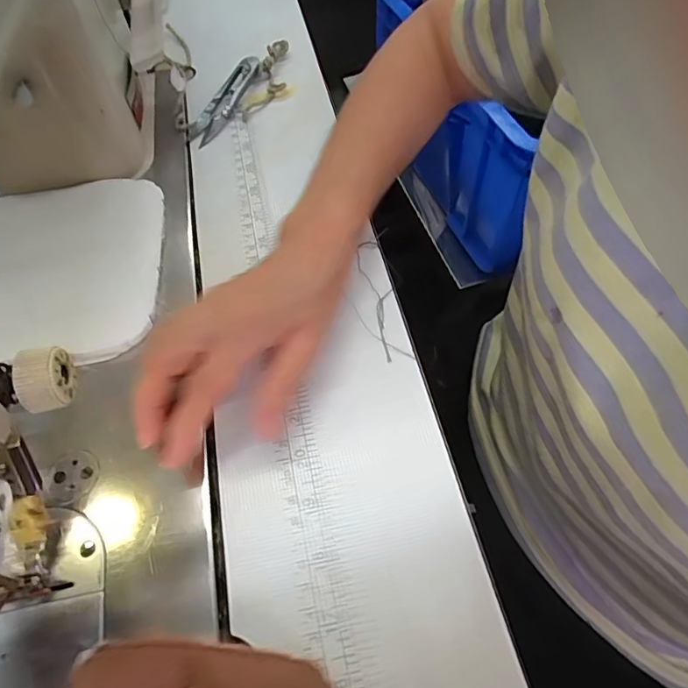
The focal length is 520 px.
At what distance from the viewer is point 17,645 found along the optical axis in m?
0.231

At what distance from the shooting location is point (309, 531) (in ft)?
0.837

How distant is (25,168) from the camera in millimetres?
340

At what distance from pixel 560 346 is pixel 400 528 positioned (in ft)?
0.381

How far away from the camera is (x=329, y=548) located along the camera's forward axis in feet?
0.824

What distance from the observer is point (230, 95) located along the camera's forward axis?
416mm

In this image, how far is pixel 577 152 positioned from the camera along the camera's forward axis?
25.4 cm

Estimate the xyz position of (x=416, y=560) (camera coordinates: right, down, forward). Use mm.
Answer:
(34, 101, 249)

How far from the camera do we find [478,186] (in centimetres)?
58.9

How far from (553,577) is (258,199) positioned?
33.5 cm

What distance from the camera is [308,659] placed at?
0.228 meters

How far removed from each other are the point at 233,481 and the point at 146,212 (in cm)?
20.7

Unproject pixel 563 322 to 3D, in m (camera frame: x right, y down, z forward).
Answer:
(0.104, -0.011, 0.251)

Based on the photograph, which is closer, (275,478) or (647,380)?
(647,380)

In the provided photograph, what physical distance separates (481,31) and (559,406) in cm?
22.2

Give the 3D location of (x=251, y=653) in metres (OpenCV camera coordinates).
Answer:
(-0.039, 0.131, 0.223)

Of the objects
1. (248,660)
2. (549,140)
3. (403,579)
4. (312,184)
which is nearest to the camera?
(248,660)

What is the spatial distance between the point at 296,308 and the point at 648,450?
0.166m

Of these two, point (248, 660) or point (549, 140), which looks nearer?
point (248, 660)

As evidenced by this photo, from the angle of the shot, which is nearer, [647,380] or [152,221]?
[647,380]

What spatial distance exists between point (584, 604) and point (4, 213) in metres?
0.468

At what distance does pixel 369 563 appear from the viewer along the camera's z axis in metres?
0.248

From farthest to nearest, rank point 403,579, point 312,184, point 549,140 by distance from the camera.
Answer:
point 312,184 → point 549,140 → point 403,579
